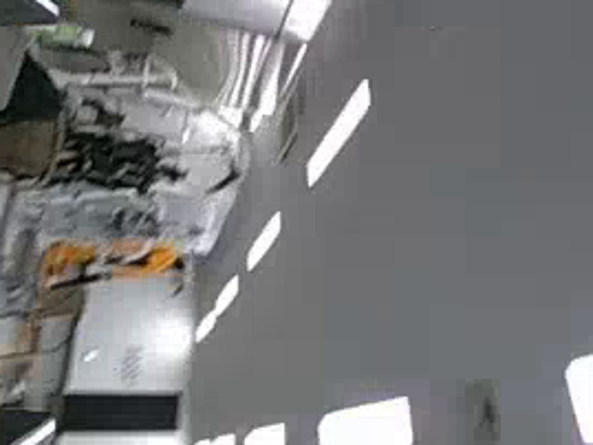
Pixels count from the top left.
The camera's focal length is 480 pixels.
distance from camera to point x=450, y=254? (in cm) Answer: Point x=450, y=254 sits about 256.8 centimetres away.
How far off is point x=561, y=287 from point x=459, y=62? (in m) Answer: Roughly 1.428 metres.
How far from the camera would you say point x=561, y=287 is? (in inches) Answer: Maybe 73.5 inches.
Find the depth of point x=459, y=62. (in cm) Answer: The camera is 268.5 centimetres from point x=459, y=62.
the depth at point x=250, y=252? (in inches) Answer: Somewhere near 263.7 inches.
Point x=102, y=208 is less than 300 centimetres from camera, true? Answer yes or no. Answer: no
